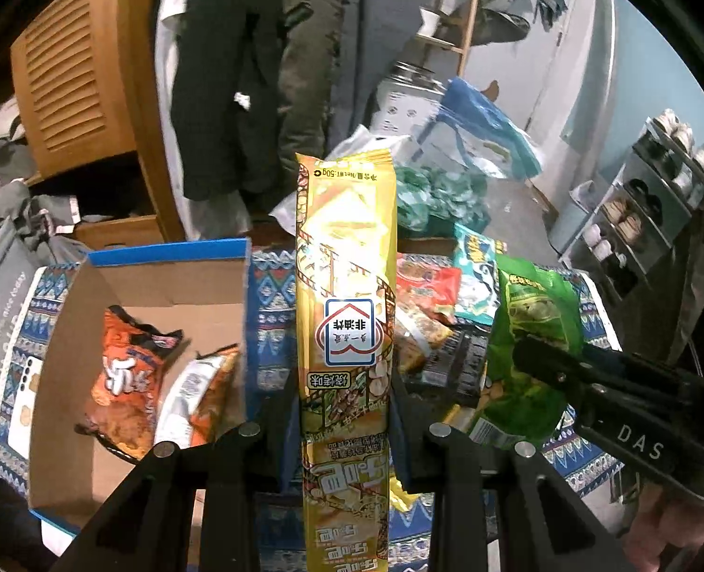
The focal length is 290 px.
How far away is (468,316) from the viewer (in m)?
0.398

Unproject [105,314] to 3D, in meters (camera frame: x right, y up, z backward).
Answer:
(-0.277, -0.028, -0.236)

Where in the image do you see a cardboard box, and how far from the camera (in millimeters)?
(156, 284), 299 millimeters

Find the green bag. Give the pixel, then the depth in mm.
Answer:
[532, 322], 129 mm

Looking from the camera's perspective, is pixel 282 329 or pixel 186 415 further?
pixel 282 329

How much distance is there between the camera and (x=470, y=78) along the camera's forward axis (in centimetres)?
119.0

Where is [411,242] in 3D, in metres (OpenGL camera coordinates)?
(0.121, 0.087, -0.571)

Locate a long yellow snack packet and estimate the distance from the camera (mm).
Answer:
(346,284), 100 mm

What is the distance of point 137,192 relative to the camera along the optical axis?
77.5 centimetres

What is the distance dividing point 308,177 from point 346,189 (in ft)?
0.051

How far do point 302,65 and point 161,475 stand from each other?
515 mm

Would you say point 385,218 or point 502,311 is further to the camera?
point 502,311

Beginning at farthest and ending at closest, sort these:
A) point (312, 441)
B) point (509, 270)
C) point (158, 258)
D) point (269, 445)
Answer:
point (158, 258) > point (509, 270) > point (312, 441) > point (269, 445)

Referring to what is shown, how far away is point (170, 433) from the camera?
0.194m

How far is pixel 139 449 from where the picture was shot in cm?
19.6

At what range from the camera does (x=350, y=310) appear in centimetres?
9.9

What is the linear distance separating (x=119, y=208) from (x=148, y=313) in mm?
724

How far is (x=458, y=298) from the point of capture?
0.400 meters

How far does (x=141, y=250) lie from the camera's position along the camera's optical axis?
25.6 cm

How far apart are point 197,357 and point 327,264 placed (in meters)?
0.282
